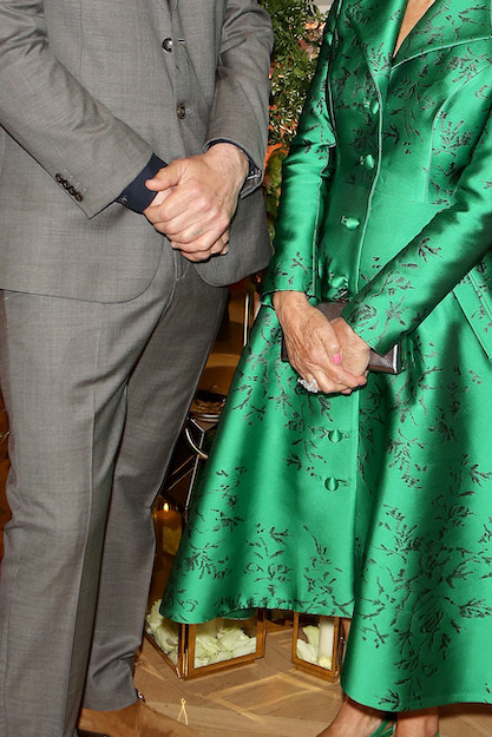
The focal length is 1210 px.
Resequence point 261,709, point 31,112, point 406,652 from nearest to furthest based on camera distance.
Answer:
point 31,112, point 406,652, point 261,709

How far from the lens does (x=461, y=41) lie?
1.82 metres

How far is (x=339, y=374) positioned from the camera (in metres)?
1.91

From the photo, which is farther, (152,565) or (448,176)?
(152,565)

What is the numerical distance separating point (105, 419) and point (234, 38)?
2.17 ft

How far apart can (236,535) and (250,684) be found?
2.07 feet

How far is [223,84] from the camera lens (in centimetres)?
193

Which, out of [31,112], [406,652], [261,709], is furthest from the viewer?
[261,709]

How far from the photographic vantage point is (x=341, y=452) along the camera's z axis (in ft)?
6.63

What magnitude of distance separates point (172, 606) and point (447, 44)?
103 centimetres

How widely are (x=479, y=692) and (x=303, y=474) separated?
449 millimetres

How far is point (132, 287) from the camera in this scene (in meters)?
1.78

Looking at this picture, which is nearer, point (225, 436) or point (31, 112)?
point (31, 112)

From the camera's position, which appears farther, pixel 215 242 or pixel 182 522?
pixel 182 522

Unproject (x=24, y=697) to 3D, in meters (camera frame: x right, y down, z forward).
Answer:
(-0.33, 0.49, 1.89)

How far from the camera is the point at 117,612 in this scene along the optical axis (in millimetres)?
2221

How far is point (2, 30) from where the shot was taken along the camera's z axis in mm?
1636

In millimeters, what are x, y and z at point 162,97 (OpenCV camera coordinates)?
(-124, -401, 1775)

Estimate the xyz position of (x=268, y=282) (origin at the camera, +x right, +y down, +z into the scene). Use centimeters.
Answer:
(4, -15, 204)

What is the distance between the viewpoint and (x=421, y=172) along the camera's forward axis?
1883 millimetres

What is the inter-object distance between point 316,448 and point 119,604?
0.48m

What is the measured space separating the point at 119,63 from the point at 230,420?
2.11ft

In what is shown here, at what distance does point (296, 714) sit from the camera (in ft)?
8.17
